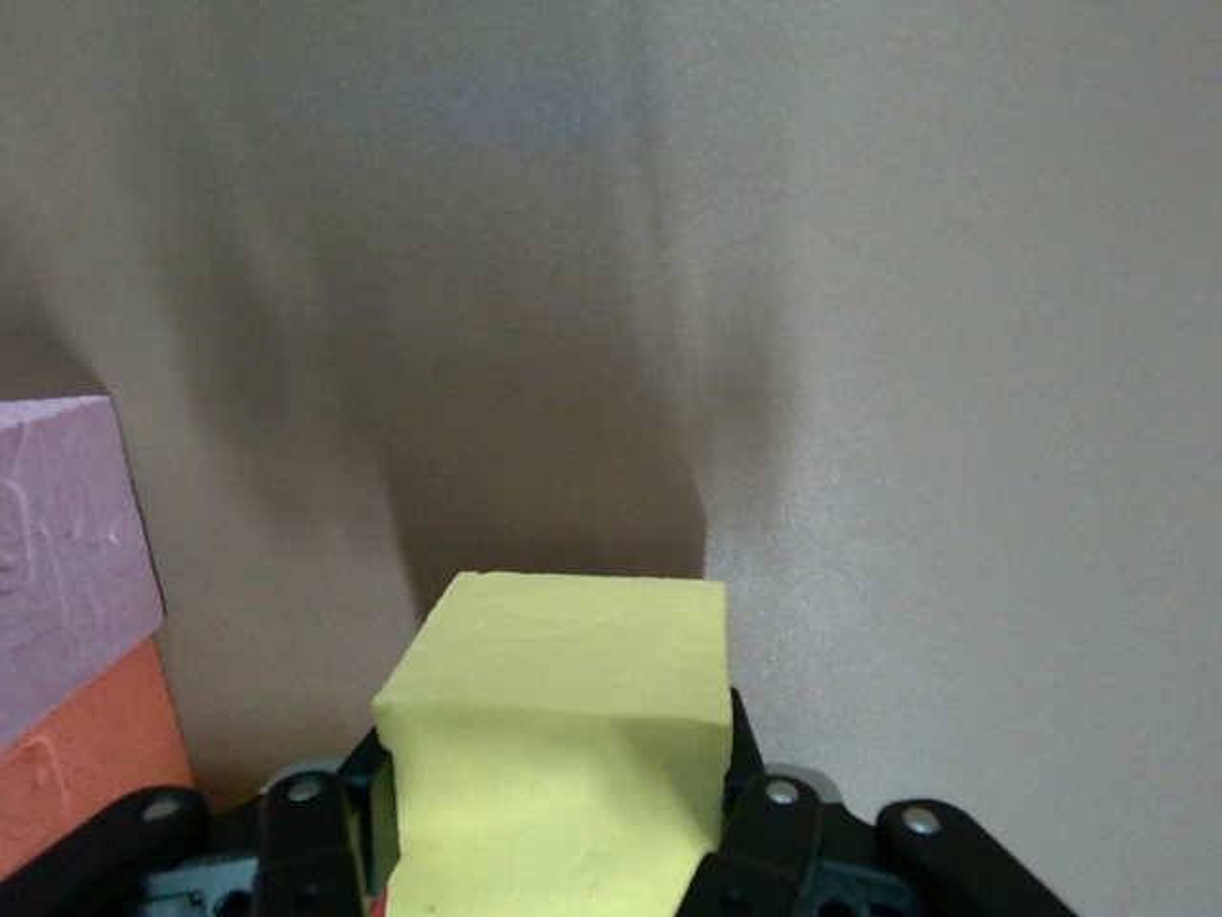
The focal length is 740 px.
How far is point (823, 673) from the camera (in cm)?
19.6
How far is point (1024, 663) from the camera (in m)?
0.193
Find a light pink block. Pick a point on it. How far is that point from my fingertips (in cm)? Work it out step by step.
Where the fingertips would meet: pixel (570, 746), depth ≈ 16.4 cm
Light pink block: pixel (79, 583), depth ≈ 17.0 cm
Ahead = object depth − fingertip depth = 17.0 − 16.4 = 0.6 cm
Right of the fingertips ≈ -11.5 cm
Down from the fingertips ≈ -3.5 cm
Total distance = √(ahead² + right² + down²) = √(0.6² + (-11.5)² + (-3.5)²) = 12.0 cm
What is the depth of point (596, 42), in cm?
15.4
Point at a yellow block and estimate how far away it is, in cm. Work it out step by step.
Location: (554, 711)
Opposite edges: (386, 745), (730, 745)
Apparent size = 730 − 386 = 344 px
True size ≈ 5.9 cm
Distance = focal length × true size / apparent size = 740 × 5.9 / 344 = 12.7 cm
